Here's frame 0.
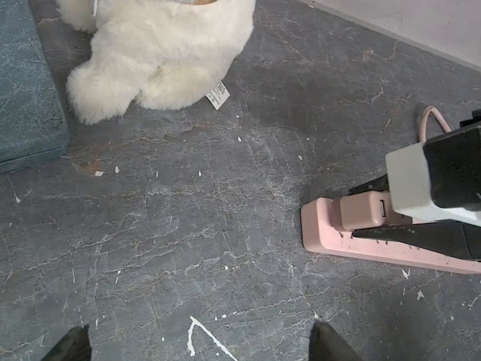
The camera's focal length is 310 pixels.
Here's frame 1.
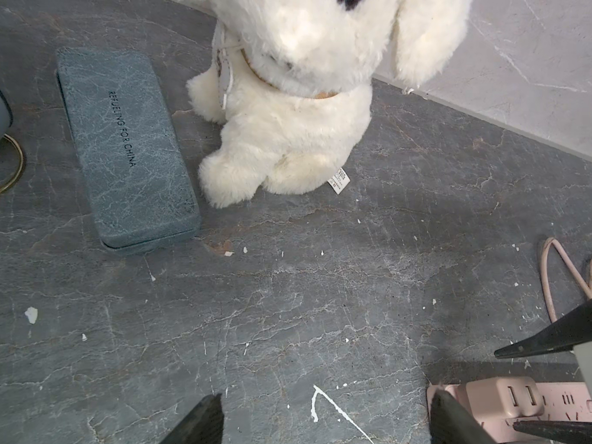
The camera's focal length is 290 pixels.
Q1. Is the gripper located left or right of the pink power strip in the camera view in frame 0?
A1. left

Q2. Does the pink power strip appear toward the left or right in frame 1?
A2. right

